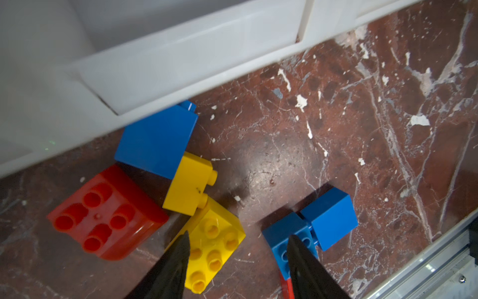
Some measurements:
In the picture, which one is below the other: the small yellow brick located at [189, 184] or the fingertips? The fingertips appear below the small yellow brick located at [189, 184] in the picture.
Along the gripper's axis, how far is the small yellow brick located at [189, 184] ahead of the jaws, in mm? Depth-wise, along the approach, the small yellow brick located at [189, 184] lies in front of the fingers by 20 mm.
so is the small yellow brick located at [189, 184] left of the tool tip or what yep
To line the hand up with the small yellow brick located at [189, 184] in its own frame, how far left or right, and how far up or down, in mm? The alignment correction needed for the small yellow brick located at [189, 184] in the tool frame is 28 mm left and 25 mm up.
